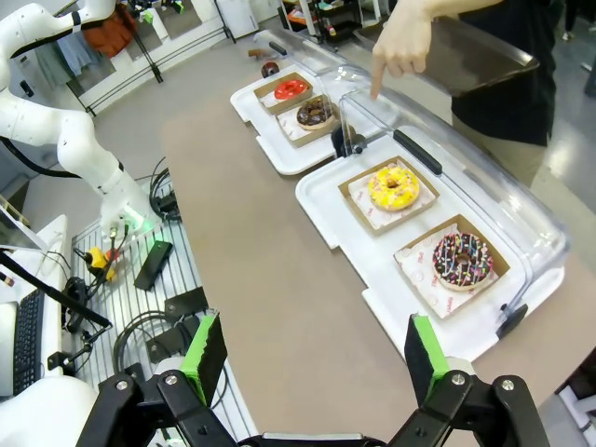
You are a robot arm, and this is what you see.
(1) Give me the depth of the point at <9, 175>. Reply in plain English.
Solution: The depth of the point at <9, 175> is 309 cm.
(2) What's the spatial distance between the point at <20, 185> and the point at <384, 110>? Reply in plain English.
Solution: The estimated distance from the point at <384, 110> to the point at <20, 185> is 463 cm.
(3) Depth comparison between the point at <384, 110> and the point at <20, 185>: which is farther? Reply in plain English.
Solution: Of the point at <384, 110> and the point at <20, 185>, the camera is farther from the point at <20, 185>.
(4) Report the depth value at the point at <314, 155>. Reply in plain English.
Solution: The distance between the lens and the point at <314, 155> is 73 cm.
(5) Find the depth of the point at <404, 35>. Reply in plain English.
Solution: The depth of the point at <404, 35> is 39 cm.
